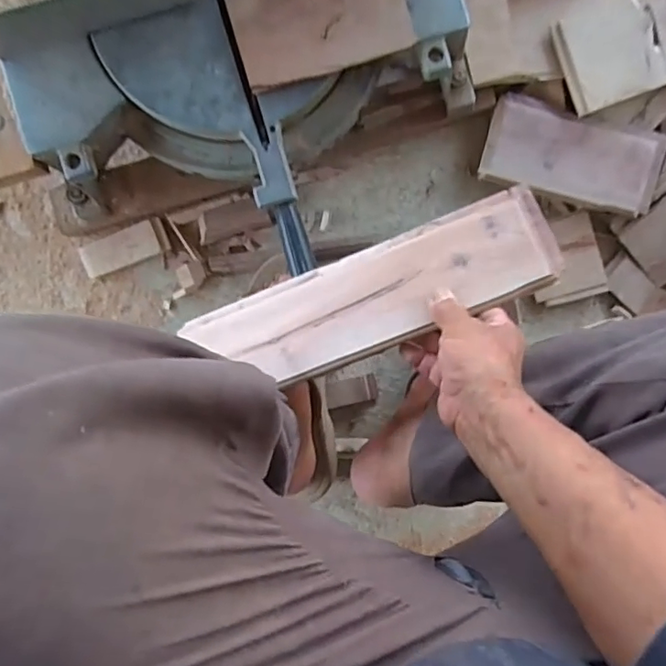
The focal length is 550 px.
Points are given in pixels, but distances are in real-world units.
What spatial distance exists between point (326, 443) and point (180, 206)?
31.8 cm

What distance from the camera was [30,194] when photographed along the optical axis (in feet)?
2.15

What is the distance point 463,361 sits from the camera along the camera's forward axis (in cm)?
40.1

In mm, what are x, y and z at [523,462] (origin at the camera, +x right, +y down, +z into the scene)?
(126, 85, 354)

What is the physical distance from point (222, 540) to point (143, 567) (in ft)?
0.13

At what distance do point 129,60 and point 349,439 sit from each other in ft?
1.48

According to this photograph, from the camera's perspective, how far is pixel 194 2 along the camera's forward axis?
522 millimetres

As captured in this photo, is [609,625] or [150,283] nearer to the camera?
[609,625]

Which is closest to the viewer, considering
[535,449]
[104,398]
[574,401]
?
[104,398]

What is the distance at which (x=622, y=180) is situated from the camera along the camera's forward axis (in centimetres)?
56.5

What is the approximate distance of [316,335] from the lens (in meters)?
0.51

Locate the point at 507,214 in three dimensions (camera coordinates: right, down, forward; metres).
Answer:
(0.159, -0.107, 0.483)

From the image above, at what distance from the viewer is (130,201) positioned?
2.054 feet

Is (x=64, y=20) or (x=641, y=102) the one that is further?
(x=641, y=102)

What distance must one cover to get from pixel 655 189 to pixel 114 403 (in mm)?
608

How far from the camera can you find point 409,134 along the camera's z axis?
607mm

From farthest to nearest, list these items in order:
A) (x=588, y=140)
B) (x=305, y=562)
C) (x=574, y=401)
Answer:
1. (x=588, y=140)
2. (x=574, y=401)
3. (x=305, y=562)

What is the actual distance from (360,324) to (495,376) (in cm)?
14.8

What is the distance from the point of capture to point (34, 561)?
16.0cm

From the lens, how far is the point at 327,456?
60.8 cm

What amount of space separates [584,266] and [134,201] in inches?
20.26

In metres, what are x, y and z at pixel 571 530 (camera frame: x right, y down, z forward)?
(0.142, 0.117, 0.318)

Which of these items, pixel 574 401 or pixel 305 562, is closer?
pixel 305 562
